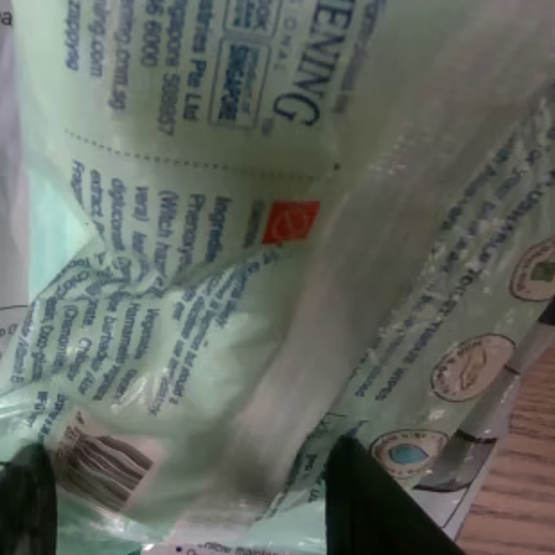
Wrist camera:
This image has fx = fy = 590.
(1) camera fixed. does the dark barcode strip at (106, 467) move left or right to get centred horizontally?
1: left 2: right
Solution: 2
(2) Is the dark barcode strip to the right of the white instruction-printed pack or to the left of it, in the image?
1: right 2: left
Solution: 2
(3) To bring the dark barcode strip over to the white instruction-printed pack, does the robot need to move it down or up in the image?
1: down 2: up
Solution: 2
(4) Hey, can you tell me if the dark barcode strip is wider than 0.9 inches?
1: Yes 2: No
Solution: 2
